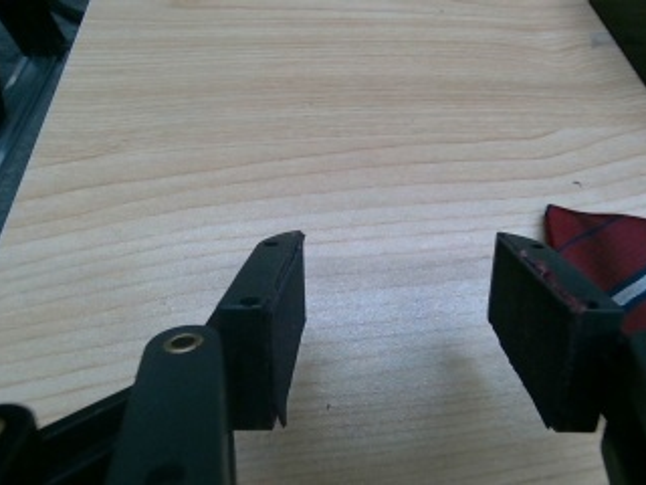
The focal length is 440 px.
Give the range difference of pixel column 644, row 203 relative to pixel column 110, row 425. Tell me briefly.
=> Roughly 7.2 cm farther from the camera.
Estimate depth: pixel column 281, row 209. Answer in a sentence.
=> That's 14.3 cm.
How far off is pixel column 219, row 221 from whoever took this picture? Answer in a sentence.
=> I'd estimate 14.1 cm.
